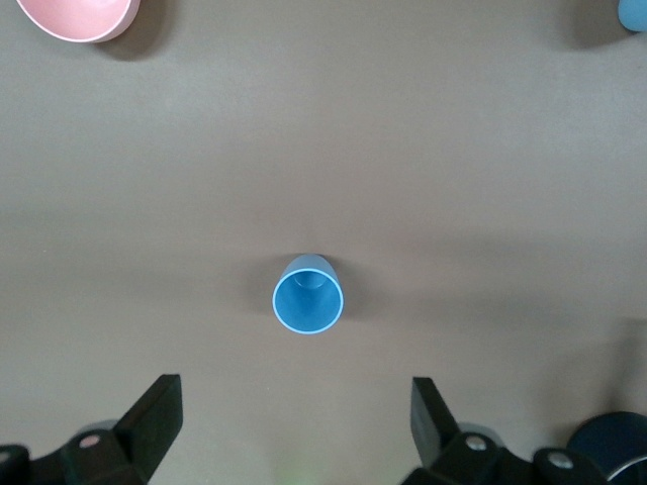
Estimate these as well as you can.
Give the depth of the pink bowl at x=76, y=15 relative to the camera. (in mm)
It's 455 mm away.
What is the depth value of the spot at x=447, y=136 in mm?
The spot at x=447, y=136 sits about 487 mm away.
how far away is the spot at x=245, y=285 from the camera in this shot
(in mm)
Looks like 550 mm.
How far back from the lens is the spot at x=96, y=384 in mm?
Looks like 602 mm.
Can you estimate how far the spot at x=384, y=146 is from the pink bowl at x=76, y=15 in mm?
About 396 mm, straight-line.
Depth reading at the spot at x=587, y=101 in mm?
Estimated at 470 mm.
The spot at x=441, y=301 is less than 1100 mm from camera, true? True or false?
True.
